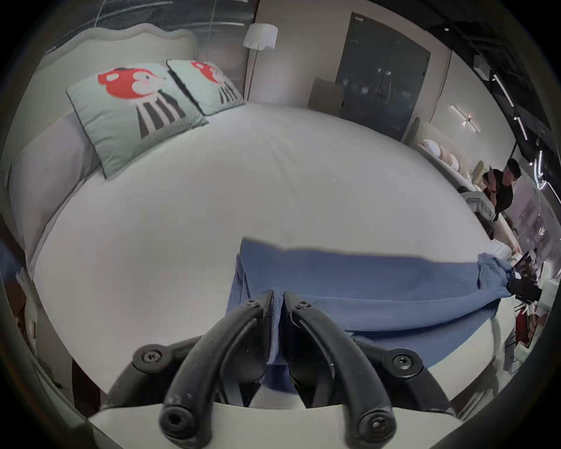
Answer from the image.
proximity winner the spot at pixel (x=388, y=308) vs the spot at pixel (x=323, y=141) ... the spot at pixel (x=388, y=308)
depth reading for the spot at pixel (x=351, y=136) ... 67.5 cm
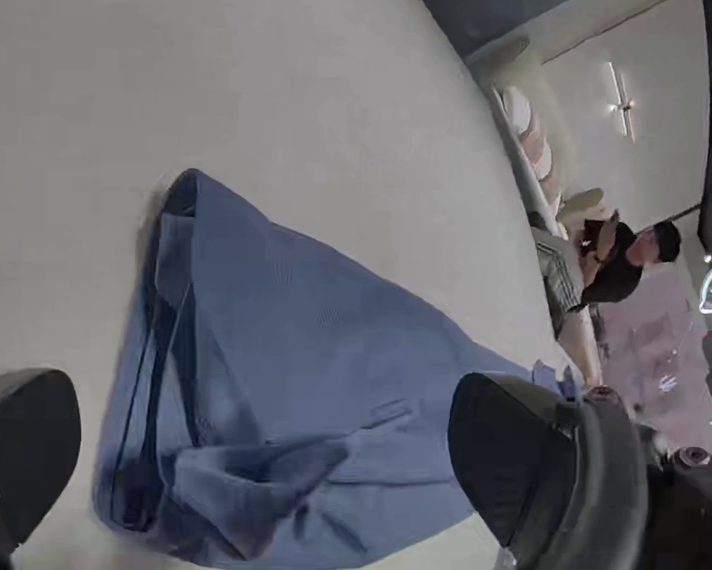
proximity winner the spot at pixel (x=612, y=314) vs the spot at pixel (x=417, y=178) ... the spot at pixel (x=417, y=178)
depth reading for the spot at pixel (x=107, y=108) ... 12.5 cm
